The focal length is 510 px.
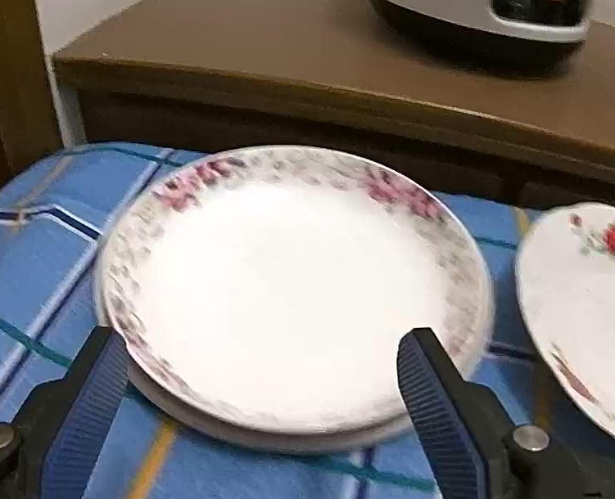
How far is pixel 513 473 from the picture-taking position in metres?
0.075

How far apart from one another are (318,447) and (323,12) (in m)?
0.408

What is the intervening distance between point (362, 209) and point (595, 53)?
1.270 ft

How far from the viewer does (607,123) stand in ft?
1.077

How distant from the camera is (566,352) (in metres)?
0.218

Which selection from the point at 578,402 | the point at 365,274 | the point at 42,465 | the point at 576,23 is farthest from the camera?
the point at 576,23

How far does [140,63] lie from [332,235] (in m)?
0.203

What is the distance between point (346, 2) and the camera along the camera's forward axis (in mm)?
486

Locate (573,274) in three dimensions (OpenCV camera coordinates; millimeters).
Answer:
(154, 17, 262)

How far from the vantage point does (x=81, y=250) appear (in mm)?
257

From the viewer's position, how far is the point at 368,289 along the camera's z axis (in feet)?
0.840

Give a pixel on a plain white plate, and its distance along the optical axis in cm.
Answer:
(335,439), 18.4 cm

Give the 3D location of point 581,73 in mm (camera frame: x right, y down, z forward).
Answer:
(262, -157, 402)

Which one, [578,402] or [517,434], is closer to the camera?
[517,434]

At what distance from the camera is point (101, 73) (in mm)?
355

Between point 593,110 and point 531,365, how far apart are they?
0.231 meters

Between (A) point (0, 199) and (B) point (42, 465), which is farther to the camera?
(A) point (0, 199)

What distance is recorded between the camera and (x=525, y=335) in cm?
24.1
